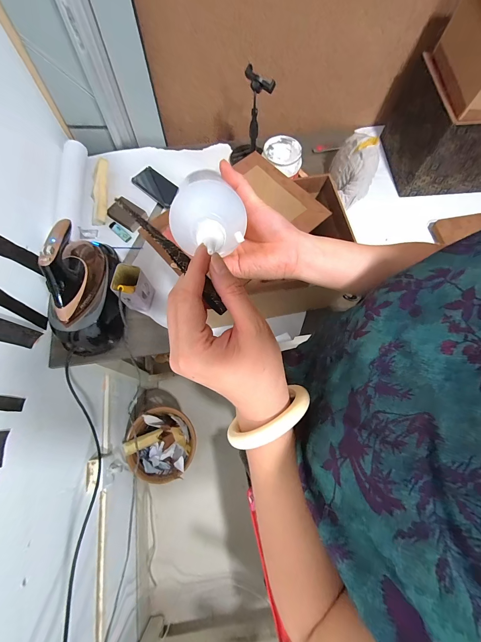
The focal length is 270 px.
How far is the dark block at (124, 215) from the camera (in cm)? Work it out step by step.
Opposite edges: (108, 207), (138, 227)
Real span ≈ 10.9 cm
Span in the image = √((138 − 108)² + (227 − 207)²) = 36 px
Distance from the camera = focal length × real span / span in the image = 270 × 10.9 / 36 = 81.8 cm
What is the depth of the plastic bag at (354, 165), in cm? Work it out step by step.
Opposite edges: (376, 134), (345, 209)
Real span ≈ 24.1 cm
Span in the image = √((376 − 345)² + (209 − 134)²) = 81 px
Distance from the camera = focal length × real span / span in the image = 270 × 24.1 / 81 = 80.3 cm
